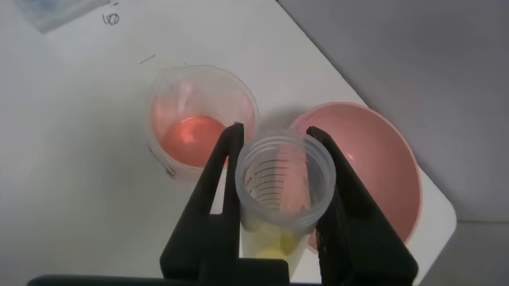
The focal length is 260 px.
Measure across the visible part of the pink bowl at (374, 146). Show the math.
Physical span ≈ 13.6 cm
Opposite edges: (322, 105), (421, 206)
Apparent span = √((421 − 322)² + (206 − 105)²) = 141 px
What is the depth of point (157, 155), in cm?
26.1
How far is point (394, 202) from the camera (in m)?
0.263
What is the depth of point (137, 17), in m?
0.300
